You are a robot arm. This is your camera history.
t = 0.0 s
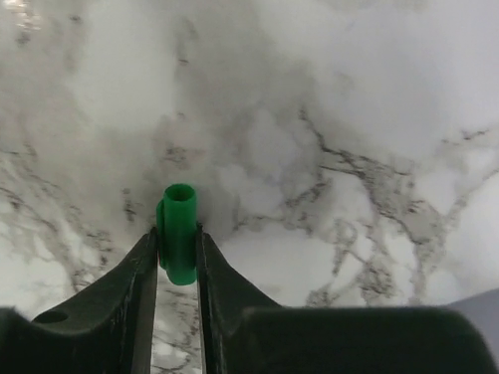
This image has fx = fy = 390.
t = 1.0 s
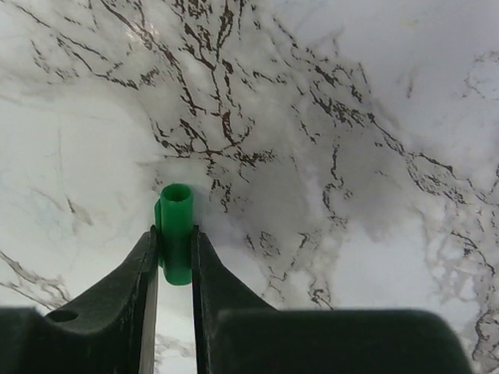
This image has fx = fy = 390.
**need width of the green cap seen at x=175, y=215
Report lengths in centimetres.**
Close to 1.2 cm.

